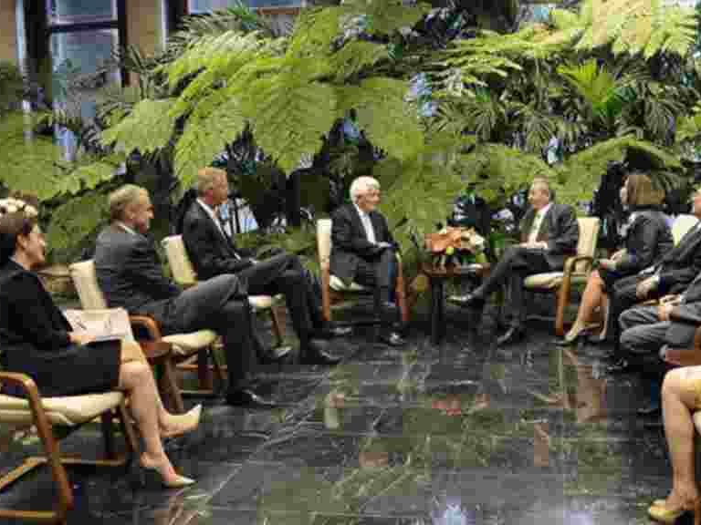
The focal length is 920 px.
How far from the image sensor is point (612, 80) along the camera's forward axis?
7.48m

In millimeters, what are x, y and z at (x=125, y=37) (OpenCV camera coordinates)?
(-2522, -2525, 10393)

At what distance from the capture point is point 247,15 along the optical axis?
8735 millimetres

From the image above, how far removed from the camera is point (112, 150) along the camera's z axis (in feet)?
29.5

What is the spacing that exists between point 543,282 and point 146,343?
3.25m

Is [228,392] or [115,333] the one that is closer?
[115,333]

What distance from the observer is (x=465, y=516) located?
3.30 m

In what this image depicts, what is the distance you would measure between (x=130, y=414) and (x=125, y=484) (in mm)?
326

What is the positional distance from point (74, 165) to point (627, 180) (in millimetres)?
5328

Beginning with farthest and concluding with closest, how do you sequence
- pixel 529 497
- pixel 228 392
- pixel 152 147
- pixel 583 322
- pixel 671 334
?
pixel 152 147, pixel 583 322, pixel 228 392, pixel 671 334, pixel 529 497

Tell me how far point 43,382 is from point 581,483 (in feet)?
6.99

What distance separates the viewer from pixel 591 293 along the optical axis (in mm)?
6316

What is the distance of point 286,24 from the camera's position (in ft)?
29.2

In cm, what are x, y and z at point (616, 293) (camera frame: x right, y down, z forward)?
(165, 19, 563)

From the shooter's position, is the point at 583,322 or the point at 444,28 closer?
the point at 583,322

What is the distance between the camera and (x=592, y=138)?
25.6 feet

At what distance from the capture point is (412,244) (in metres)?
6.91

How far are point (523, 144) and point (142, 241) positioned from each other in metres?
4.36

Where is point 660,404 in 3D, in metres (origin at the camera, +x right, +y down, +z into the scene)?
(1.55, 0.71, 4.51)

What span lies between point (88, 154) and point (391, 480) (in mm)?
6273

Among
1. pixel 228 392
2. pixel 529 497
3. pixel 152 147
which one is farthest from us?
pixel 152 147

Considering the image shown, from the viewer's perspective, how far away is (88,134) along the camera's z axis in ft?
30.7

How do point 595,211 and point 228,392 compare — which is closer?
point 228,392
